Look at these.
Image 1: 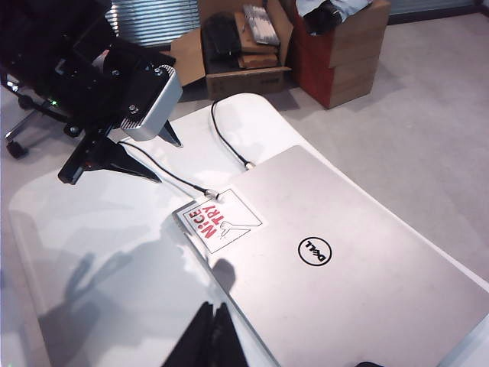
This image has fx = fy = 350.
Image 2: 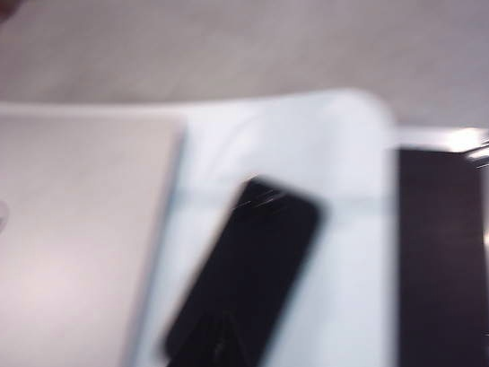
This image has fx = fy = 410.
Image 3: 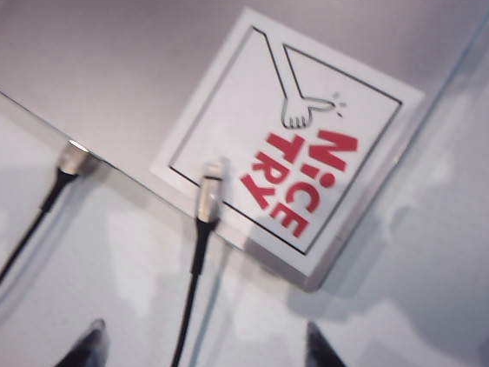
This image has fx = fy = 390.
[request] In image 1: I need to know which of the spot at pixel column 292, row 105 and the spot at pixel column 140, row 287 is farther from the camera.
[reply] spot at pixel column 292, row 105
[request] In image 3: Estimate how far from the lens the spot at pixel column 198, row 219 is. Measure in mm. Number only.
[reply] 174
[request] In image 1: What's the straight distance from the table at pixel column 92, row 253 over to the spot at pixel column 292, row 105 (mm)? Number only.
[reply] 1515
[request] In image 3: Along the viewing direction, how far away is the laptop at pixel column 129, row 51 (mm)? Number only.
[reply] 200
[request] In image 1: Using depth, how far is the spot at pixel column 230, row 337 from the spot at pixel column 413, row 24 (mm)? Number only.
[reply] 2818
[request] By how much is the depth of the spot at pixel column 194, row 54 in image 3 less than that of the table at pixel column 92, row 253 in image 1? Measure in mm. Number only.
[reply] 260
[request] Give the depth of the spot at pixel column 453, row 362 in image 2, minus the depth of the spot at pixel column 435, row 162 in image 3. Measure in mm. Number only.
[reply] 117
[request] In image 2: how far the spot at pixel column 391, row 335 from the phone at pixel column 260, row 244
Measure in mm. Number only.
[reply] 120
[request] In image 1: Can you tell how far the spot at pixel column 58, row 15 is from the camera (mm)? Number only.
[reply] 293
